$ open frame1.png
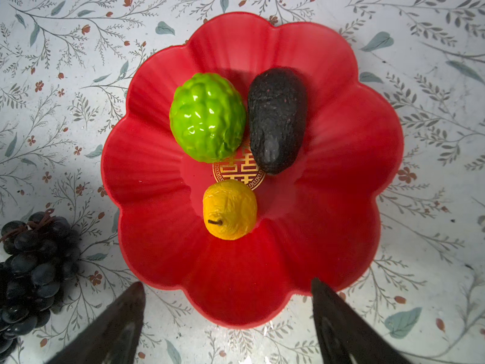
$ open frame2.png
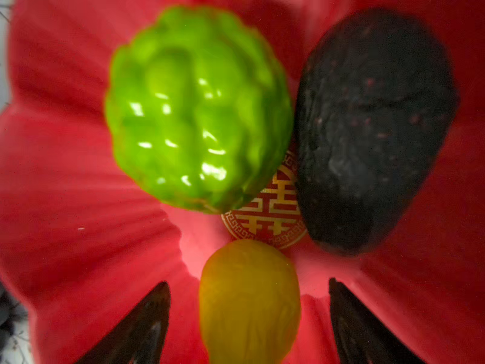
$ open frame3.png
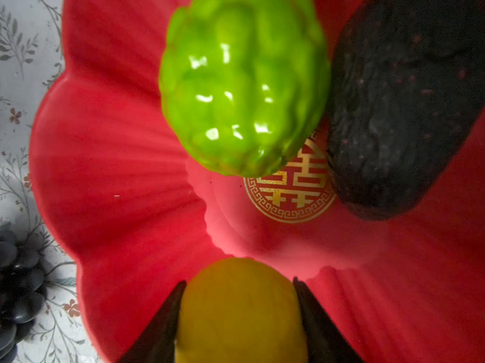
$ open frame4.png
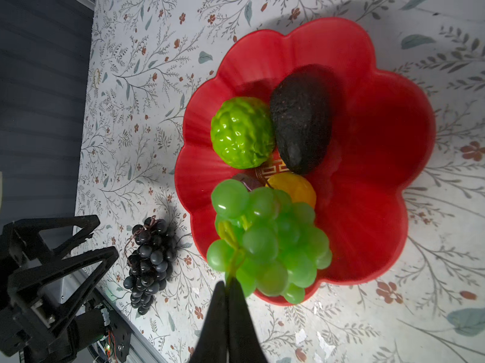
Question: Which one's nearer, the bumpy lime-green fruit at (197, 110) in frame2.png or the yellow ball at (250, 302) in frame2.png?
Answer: bumpy lime-green fruit

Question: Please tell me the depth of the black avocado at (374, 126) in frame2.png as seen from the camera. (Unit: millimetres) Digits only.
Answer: 63

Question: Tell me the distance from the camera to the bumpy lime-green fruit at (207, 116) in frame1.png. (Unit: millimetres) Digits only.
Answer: 162

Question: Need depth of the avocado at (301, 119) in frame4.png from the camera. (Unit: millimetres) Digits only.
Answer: 182

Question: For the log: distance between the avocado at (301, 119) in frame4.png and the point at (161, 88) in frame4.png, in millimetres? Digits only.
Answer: 302

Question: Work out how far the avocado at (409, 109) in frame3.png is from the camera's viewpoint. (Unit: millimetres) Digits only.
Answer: 68

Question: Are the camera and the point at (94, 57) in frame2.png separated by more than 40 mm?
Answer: Yes

